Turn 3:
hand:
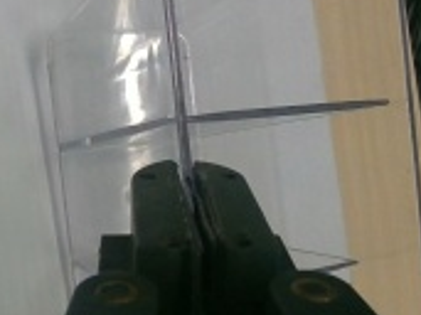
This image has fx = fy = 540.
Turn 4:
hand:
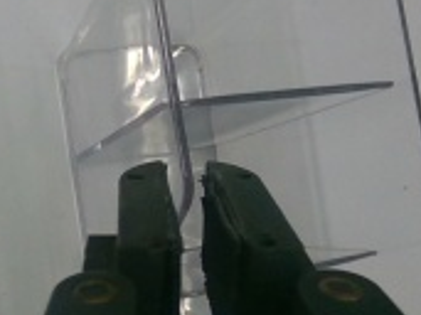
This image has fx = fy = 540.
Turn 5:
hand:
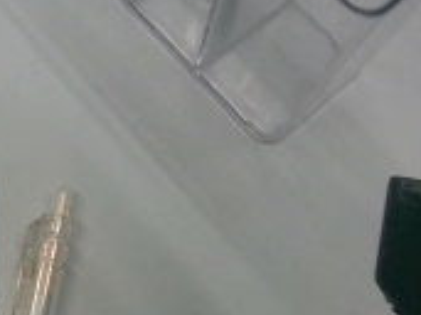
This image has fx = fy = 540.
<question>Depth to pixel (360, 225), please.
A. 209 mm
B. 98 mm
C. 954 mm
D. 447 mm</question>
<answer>A. 209 mm</answer>
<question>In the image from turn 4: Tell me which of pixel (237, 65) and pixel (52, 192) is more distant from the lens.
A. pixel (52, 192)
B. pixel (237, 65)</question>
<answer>B. pixel (237, 65)</answer>
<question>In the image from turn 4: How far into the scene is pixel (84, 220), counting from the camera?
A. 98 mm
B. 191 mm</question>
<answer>B. 191 mm</answer>
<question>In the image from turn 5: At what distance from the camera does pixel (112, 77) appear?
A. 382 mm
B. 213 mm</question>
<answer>B. 213 mm</answer>
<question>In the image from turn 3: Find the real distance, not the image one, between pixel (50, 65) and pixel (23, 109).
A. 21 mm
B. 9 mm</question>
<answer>A. 21 mm</answer>
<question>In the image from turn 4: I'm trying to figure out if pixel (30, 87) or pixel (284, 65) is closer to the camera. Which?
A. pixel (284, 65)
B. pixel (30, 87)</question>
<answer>B. pixel (30, 87)</answer>
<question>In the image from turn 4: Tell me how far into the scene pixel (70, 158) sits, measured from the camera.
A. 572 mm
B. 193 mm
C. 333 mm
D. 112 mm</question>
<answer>B. 193 mm</answer>
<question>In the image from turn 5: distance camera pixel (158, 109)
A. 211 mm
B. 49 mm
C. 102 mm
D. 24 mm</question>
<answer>A. 211 mm</answer>
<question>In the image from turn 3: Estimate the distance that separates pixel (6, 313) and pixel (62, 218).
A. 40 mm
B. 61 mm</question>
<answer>A. 40 mm</answer>
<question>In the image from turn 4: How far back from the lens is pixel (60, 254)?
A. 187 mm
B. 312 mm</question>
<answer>A. 187 mm</answer>
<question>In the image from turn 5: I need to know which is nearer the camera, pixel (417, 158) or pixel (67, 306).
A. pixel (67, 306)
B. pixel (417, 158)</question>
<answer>A. pixel (67, 306)</answer>
